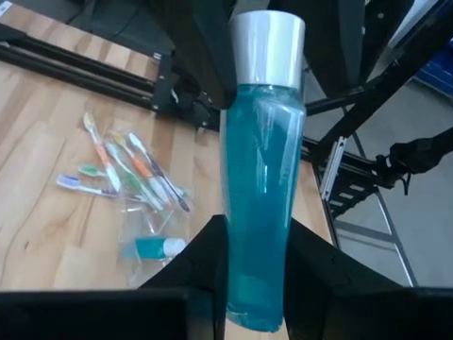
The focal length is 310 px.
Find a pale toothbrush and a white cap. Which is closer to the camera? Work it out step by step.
Pale toothbrush: at (88, 118), depth ≈ 54.4 cm
White cap: at (266, 31), depth ≈ 7.9 cm
Depths: 7.9 < 54.4
Closer: white cap
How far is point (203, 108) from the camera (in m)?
0.659
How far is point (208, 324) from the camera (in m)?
0.044
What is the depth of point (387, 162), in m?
0.842
